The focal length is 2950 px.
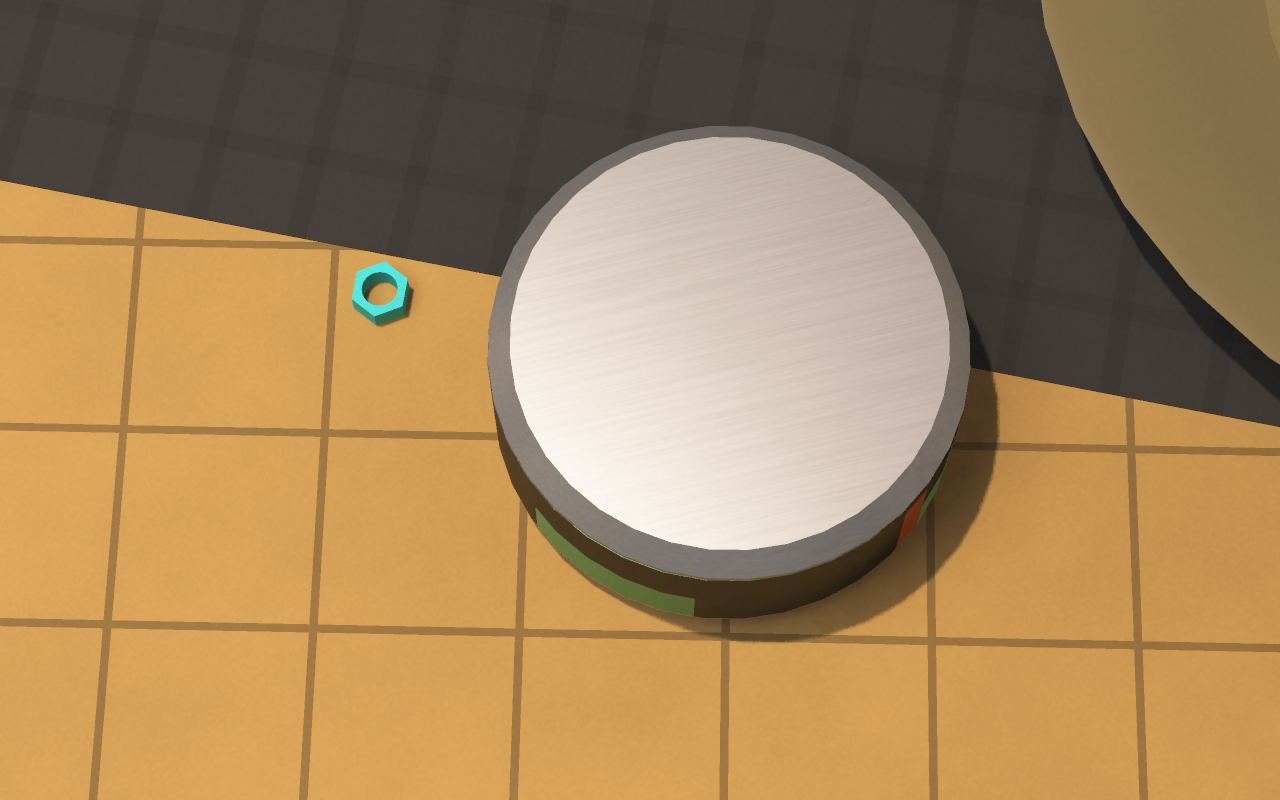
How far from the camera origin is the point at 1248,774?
1.725 ft

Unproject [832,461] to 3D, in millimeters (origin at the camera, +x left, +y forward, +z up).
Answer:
(-33, 508, -11)

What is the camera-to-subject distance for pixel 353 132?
56.6cm

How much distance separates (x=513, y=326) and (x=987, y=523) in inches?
3.79

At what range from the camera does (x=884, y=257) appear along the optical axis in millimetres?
520

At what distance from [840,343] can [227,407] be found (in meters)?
0.117

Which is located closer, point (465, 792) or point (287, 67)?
point (465, 792)

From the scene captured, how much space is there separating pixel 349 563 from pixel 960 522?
0.368ft

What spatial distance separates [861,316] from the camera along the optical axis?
0.516m

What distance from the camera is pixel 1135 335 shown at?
1.813ft

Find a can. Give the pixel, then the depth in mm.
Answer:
[727, 371], 513 mm

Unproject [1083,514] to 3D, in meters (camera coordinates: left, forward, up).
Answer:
(-0.081, 0.541, -0.021)

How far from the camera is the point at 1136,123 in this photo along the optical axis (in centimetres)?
54.6

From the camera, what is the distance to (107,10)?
574 mm

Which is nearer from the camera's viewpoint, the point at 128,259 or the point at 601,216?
the point at 601,216

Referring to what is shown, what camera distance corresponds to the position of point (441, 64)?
0.571 meters

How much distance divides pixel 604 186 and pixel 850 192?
0.044 meters
